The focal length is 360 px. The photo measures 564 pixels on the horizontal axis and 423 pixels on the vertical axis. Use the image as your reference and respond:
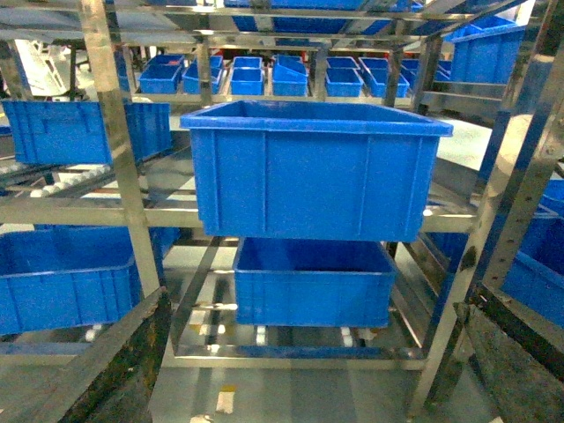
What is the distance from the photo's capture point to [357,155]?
466 mm

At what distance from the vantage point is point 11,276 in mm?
842

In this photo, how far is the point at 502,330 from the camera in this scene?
88mm

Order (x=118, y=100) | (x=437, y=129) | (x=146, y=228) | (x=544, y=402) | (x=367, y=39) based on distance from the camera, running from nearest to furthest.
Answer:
(x=544, y=402)
(x=437, y=129)
(x=118, y=100)
(x=146, y=228)
(x=367, y=39)

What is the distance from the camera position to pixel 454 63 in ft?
4.102

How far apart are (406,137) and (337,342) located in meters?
0.959

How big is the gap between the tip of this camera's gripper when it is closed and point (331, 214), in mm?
408

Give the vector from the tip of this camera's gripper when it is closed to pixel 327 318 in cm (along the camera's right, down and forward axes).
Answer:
(8.9, 24.8, 86.5)

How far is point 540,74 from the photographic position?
1.808 feet

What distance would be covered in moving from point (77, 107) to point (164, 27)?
11.88 inches

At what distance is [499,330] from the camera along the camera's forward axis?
0.089 metres

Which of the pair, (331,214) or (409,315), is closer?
(331,214)

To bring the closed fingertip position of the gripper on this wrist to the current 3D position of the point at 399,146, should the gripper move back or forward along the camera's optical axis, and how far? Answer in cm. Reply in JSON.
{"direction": "forward", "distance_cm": 36.2}

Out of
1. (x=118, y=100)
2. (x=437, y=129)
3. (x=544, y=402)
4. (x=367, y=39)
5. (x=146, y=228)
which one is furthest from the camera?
(x=367, y=39)

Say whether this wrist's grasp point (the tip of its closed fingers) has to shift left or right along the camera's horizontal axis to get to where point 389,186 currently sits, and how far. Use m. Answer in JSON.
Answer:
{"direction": "right", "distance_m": 0.126}

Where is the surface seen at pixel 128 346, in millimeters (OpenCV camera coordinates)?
(-35, 28, 76)

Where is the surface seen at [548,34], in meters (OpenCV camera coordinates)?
(0.383, -0.275, 0.530)

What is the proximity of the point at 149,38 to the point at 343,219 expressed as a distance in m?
0.901

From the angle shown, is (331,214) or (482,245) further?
(482,245)

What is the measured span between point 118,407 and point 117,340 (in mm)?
14

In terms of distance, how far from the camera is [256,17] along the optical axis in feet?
2.704

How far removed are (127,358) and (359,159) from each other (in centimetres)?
42.6

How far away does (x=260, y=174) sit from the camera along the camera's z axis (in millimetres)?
477

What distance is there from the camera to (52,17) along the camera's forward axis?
2.713 feet

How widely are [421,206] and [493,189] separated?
0.228 m

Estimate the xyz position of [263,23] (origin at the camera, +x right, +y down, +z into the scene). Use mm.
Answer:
(-70, -485, 878)
